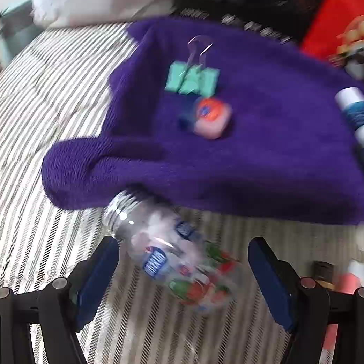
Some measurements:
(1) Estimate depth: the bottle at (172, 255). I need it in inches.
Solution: I'd estimate 3.9 inches.
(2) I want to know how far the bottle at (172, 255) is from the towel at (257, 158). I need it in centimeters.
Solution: They're about 10.8 centimeters apart.
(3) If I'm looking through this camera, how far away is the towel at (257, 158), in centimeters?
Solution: The towel at (257, 158) sits about 16.6 centimeters away.
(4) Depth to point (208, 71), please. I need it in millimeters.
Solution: Depth: 174 millimeters.
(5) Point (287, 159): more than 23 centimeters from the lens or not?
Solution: Nope.
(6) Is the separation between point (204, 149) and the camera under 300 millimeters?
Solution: Yep.
